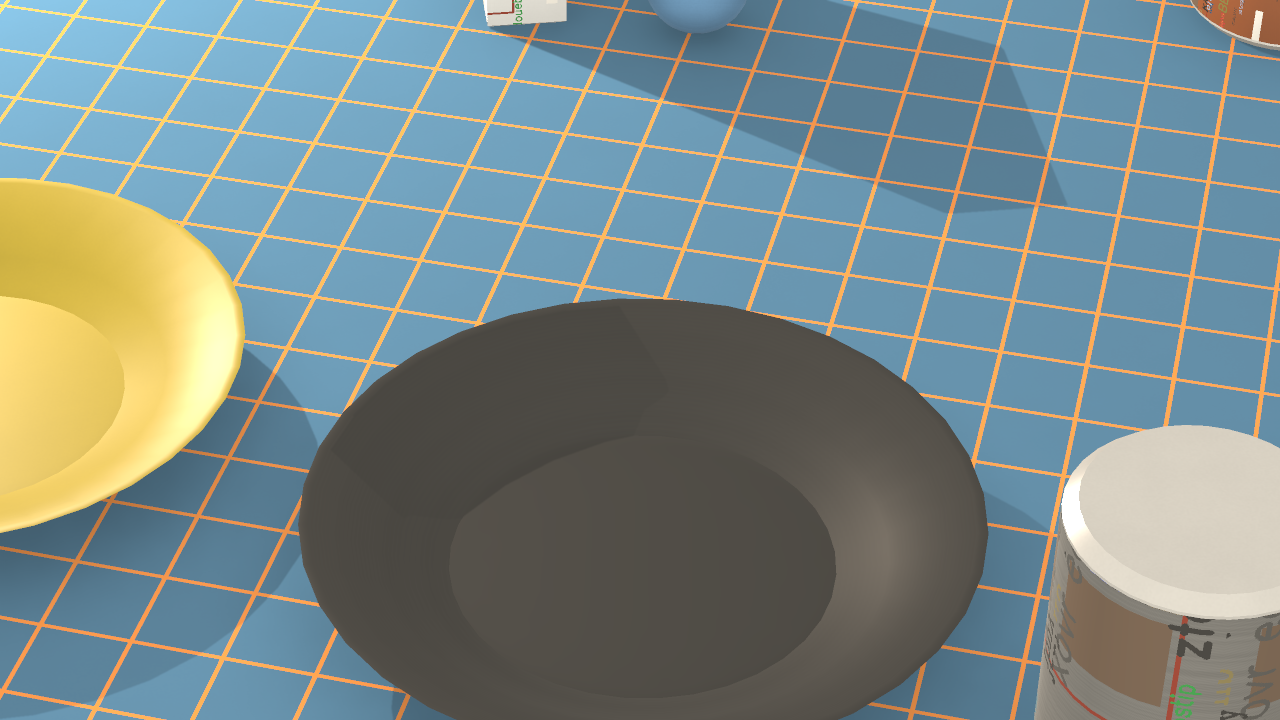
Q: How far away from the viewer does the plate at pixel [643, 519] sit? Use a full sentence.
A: In camera coordinates, the plate at pixel [643, 519] has a depth of 96.3 cm.
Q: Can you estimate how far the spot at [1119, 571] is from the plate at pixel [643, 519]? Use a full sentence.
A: Between the plate at pixel [643, 519] and the spot at [1119, 571], the distance is 20.8 cm.
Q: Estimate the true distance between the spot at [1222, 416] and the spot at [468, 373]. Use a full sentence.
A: The Euclidean distance from the spot at [1222, 416] to the spot at [468, 373] measures 24.4 cm.
